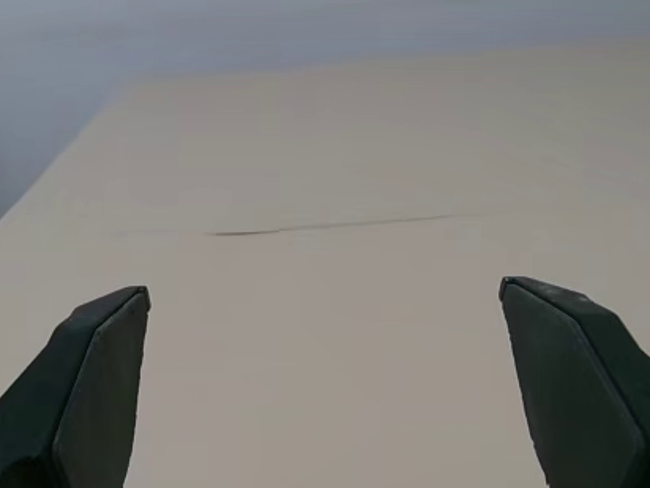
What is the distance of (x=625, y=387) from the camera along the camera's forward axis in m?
0.082

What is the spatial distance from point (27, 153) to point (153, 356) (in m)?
1.140

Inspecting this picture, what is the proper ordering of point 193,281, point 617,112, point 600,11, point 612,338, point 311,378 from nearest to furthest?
1. point 612,338
2. point 311,378
3. point 193,281
4. point 617,112
5. point 600,11

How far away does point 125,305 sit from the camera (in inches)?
4.36

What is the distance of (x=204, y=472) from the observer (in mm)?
245

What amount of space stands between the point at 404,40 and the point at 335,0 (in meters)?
0.137

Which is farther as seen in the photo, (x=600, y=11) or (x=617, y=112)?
(x=600, y=11)

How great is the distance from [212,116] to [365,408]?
55.7 centimetres

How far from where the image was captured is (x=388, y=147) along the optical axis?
0.606 metres

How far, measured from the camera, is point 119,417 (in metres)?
0.102

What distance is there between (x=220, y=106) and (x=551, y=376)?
2.449 ft

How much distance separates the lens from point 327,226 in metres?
0.455

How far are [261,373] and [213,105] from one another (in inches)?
22.62

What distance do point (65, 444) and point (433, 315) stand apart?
0.282m

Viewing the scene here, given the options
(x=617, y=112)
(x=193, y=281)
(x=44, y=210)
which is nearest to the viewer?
(x=193, y=281)

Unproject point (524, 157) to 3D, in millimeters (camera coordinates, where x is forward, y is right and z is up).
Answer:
(561, 174, 75)

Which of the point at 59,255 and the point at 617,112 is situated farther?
the point at 617,112

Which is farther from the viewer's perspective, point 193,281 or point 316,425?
point 193,281

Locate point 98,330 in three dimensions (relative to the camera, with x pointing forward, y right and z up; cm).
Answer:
(9.8, -3.7, -1.4)

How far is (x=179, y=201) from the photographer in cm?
51.7

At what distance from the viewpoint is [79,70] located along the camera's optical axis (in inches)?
46.90

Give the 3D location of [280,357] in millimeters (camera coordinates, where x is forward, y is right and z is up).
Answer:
(315, -23, -59)

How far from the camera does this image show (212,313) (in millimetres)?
355
